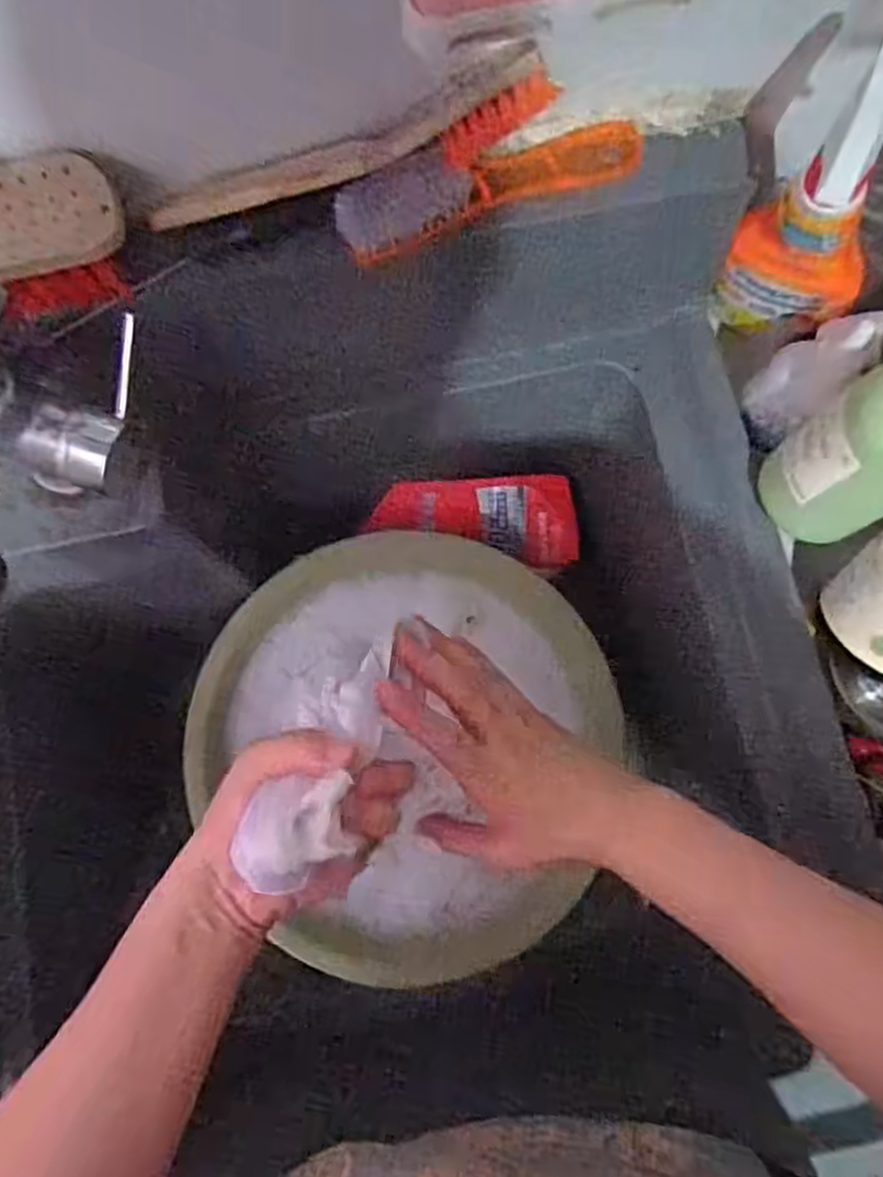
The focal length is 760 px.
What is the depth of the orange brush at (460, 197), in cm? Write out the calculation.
Edge pixels: (338, 231), (635, 126)
Actual size across the view: about 18.7 cm
Size in pixels = sqrt((635 - 338)^2 + (231 - 126)^2) = 315 px
Distance = focal length * actual size / size in pixels = 760 * 18.7 / 315 = 45.1 cm
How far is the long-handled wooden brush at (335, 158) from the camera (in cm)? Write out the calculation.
Edge pixels: (157, 232), (531, 38)
Actual size across the view: about 23.6 cm
Size in pixels = sqrt((531 - 157)^2 + (232 - 38)^2) = 421 px
Distance = focal length * actual size / size in pixels = 760 * 23.6 / 421 = 42.6 cm
